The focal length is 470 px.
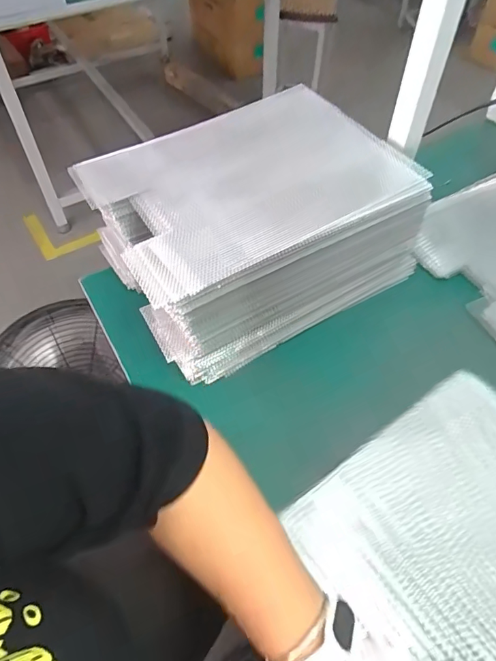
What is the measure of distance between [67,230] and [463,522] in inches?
66.35

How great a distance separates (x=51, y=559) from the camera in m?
0.288

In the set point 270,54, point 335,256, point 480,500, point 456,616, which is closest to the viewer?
point 456,616

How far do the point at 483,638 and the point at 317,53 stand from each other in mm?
1895

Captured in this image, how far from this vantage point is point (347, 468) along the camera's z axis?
0.480 meters

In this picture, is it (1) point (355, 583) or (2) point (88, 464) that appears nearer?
(2) point (88, 464)

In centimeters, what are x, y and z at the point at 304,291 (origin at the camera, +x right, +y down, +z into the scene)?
(6.4, -4.6, 53.8)

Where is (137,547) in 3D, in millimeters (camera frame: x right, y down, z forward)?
(-123, 240, 532)

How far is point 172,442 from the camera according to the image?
337 millimetres

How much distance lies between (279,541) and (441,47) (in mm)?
532

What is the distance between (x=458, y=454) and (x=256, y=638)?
0.865ft

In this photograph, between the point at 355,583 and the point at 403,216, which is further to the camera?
the point at 403,216

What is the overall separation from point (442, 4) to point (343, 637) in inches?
23.03

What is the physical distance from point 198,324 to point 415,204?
290 millimetres

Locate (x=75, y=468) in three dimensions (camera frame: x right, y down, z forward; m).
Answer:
(-0.103, 0.082, 0.286)

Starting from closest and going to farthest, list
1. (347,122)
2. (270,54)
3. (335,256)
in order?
(335,256)
(347,122)
(270,54)

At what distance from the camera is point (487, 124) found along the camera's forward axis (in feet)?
2.836

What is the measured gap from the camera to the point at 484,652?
390 millimetres

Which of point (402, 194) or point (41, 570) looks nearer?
point (41, 570)

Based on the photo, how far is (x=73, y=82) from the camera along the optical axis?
7.176ft

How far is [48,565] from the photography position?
0.288 metres

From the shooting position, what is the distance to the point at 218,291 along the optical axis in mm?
456

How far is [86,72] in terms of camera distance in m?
2.203
